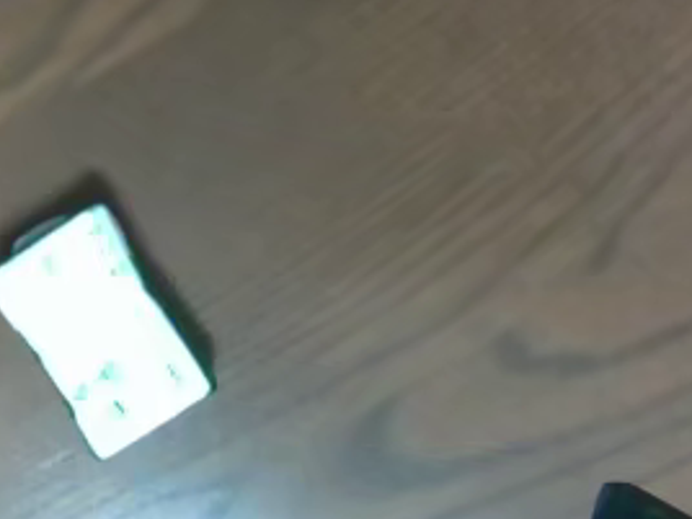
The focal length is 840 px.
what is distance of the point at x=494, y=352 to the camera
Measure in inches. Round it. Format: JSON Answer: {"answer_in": 15}
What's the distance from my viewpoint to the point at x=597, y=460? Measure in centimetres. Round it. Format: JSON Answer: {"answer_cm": 38}
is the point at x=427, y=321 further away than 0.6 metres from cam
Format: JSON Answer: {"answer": false}
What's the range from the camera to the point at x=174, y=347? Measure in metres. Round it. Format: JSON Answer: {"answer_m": 0.32}
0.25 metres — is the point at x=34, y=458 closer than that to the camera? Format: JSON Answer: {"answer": false}
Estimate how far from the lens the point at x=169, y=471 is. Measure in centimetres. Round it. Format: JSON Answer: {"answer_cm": 35}
